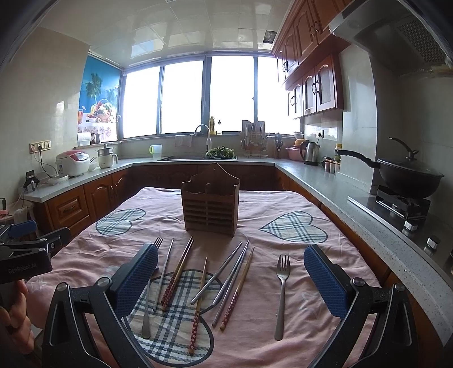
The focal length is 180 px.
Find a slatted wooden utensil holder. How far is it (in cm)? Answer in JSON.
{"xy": [211, 205], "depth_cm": 44.5}
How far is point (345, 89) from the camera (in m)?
0.761
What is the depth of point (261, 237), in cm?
45.3
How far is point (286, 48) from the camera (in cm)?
127.7
